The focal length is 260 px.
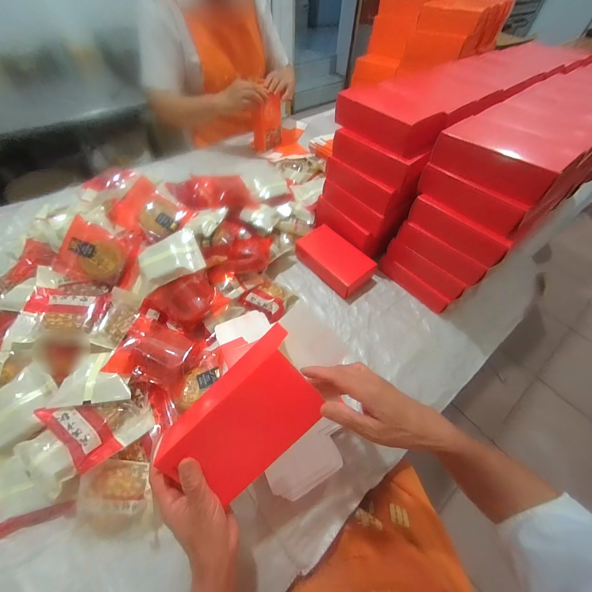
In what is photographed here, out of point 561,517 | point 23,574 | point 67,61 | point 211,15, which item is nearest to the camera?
point 561,517

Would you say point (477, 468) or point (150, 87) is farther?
point (150, 87)

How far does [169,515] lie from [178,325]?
285mm

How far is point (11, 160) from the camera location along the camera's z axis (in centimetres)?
121.4

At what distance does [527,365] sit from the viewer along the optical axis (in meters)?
1.117

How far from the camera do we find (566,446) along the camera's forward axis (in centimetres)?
130.1

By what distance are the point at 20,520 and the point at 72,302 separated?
0.977 feet

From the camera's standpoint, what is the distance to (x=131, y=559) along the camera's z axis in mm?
317

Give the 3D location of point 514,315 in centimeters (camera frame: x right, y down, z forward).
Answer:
(49.2, 4.5, 58.0)

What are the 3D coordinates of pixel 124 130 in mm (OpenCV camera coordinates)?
(-1004, -969, 1508)

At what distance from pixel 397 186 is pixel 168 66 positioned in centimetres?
85.0

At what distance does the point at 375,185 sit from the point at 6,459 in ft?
2.402

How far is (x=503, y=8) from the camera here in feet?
2.518

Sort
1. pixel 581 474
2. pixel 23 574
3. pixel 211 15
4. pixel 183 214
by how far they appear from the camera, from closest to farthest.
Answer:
pixel 23 574, pixel 183 214, pixel 211 15, pixel 581 474

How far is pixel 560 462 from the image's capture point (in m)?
1.363

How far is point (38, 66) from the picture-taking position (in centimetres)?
161.6

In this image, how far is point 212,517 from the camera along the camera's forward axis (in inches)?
10.08

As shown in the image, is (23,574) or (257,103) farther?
(257,103)

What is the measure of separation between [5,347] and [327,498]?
0.547 metres

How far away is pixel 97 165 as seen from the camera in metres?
1.493

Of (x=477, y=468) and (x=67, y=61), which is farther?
(x=67, y=61)

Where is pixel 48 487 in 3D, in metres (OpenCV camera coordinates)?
(-0.317, 0.245, 0.330)

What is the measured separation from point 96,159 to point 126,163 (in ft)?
0.489
